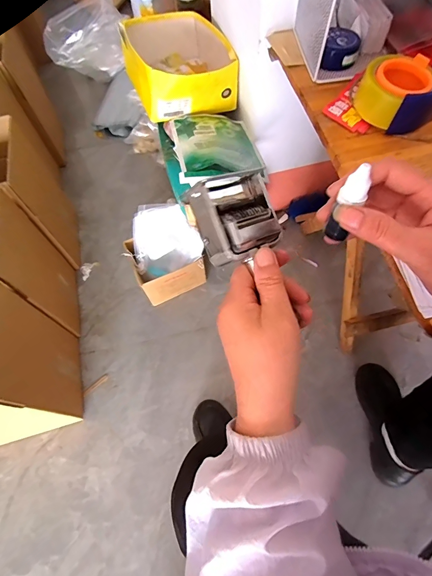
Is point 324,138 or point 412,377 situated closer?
point 324,138

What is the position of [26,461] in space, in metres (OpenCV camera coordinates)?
(-0.438, 0.401, 0.802)

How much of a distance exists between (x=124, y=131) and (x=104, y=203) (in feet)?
1.050

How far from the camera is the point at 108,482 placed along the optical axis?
77.7cm

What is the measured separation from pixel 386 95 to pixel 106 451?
87.3 centimetres

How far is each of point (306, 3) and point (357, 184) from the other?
0.470m

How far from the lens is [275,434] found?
23.8 cm

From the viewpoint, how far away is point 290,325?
0.825 feet

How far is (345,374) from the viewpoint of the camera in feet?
2.766

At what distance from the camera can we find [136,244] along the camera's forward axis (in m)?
0.865

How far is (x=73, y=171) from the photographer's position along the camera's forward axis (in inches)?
47.29

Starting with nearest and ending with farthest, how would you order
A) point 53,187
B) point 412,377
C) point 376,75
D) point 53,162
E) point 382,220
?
point 382,220 → point 376,75 → point 412,377 → point 53,187 → point 53,162

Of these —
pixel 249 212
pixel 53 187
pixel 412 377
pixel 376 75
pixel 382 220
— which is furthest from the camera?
pixel 53 187

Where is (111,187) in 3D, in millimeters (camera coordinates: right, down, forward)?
(-360, -348, 1163)

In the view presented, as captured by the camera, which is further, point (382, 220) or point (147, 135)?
point (147, 135)

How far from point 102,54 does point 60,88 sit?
0.432m

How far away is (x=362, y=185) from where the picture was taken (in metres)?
0.237

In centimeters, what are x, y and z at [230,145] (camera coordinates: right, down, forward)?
(3.2, -31.9, 74.9)

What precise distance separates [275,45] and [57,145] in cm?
88.8

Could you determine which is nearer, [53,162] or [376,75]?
[376,75]

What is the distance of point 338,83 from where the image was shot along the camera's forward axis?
520mm

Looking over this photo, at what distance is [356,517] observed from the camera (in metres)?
0.714

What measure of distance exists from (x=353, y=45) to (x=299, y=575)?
25.23 inches
